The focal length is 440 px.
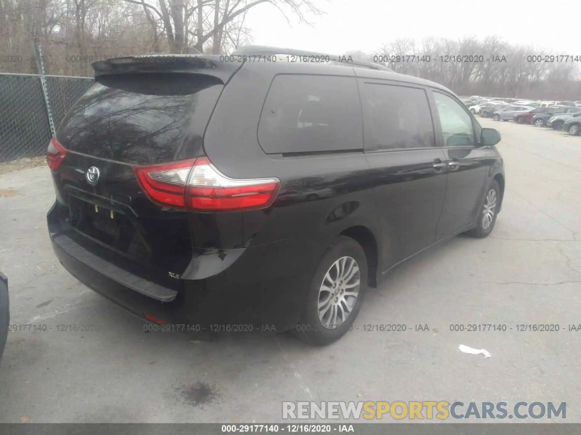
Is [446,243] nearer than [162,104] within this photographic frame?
No

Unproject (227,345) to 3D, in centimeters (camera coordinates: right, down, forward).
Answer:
(-45, 91, 309)

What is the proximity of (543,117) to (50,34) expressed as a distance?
3297 cm

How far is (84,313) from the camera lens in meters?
3.42

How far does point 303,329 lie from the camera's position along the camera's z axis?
9.46 feet

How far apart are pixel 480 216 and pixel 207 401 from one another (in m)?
4.02

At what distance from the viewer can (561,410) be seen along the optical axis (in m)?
2.60

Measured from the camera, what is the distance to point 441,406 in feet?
8.54

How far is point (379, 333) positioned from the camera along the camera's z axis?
3.35 m

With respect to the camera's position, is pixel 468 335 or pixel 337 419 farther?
pixel 468 335

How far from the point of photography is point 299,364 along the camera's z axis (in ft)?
9.57

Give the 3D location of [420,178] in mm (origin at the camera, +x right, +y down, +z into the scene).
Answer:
(1083, -328, 3623)

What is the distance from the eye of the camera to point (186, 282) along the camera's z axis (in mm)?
2273

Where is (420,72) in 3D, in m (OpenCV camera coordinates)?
(17.29, -19.31, 57.97)

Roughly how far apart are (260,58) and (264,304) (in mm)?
1525

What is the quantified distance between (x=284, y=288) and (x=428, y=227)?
196 cm

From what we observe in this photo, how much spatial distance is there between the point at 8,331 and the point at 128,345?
86 cm

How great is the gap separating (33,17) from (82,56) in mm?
1399

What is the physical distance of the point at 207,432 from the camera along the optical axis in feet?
7.62

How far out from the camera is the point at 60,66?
1150cm

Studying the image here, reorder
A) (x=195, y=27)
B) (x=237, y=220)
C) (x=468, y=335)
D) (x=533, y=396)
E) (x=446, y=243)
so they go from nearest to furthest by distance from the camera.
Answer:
(x=237, y=220) → (x=533, y=396) → (x=468, y=335) → (x=446, y=243) → (x=195, y=27)

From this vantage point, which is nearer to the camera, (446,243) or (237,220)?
(237,220)

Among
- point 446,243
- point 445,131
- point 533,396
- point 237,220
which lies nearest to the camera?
point 237,220
